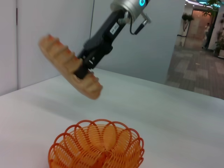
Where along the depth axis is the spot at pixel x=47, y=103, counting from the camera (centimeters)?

52.5 centimeters

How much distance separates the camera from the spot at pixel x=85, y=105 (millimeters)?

541 millimeters

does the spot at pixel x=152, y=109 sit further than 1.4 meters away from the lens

no

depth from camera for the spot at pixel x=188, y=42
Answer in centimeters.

392.8 centimeters

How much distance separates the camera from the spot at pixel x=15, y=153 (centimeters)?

34.3 centimeters

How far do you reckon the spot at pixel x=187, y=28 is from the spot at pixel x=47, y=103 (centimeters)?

382.4 centimeters

